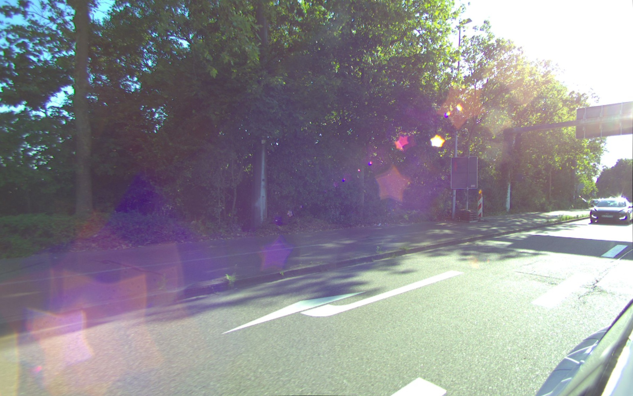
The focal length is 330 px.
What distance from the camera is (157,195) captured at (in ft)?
28.8

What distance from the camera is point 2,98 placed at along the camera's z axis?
25.5ft

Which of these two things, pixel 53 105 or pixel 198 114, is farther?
pixel 53 105

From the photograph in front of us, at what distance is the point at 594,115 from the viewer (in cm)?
2084

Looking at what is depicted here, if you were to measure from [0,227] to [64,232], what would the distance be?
1.01 m

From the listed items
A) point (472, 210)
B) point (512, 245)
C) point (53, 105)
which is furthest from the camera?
point (472, 210)

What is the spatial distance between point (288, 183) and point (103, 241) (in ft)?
18.0

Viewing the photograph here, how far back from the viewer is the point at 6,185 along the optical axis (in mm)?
7742

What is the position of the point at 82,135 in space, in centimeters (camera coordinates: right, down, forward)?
(-538, -133, 766)

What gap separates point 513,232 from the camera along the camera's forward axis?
13128 mm

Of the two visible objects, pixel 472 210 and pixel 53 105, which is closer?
pixel 53 105

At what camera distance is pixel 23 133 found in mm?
6595

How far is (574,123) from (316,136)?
68.7 ft

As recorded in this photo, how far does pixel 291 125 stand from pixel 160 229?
4.36m

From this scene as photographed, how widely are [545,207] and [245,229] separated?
2912 centimetres

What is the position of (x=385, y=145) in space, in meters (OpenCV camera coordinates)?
(3.04, -1.97, 13.62)

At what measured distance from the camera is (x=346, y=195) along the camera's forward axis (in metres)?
13.1

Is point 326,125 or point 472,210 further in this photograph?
point 472,210

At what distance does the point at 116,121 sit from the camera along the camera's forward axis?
353 inches

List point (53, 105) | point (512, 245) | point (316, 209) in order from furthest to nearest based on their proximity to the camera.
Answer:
1. point (316, 209)
2. point (512, 245)
3. point (53, 105)

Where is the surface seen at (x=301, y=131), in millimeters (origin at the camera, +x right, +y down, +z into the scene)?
(-333, -1857, 10074)

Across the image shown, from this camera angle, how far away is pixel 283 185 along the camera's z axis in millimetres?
10868

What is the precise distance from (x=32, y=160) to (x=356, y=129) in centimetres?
956
